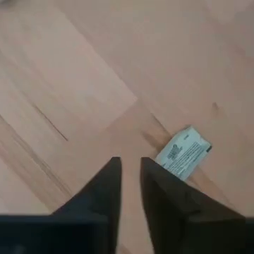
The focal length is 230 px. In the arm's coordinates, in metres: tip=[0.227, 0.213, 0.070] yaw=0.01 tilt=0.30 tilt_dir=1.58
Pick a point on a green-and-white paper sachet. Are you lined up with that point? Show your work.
Green-and-white paper sachet: at (183, 152)
Spot straight below the gripper: (121, 142)
Gap right in the picture ≈ 0.052 m
Gap up in the picture ≈ -0.008 m
Picture right, in the arm's axes = (cos(yaw), sin(yaw)) = (cos(0.01), sin(0.01)) = (1.000, 0.010)
Picture up, in the arm's axes = (-sin(yaw), cos(yaw)) = (-0.010, 1.000)
Move = gap right × picture right + gap up × picture up = 0.052 × (1.000, 0.010) + (-0.008) × (-0.010, 1.000) = (0.052, -0.007) m
New position = tip + move = (0.227, 0.213) + (0.052, -0.007) = (0.279, 0.206) m
Length of the move = √(0.052² + (-0.007)²) = 0.052 m
Lined up (within 0.02 m)? 0.052 ≥ 0.02, so no
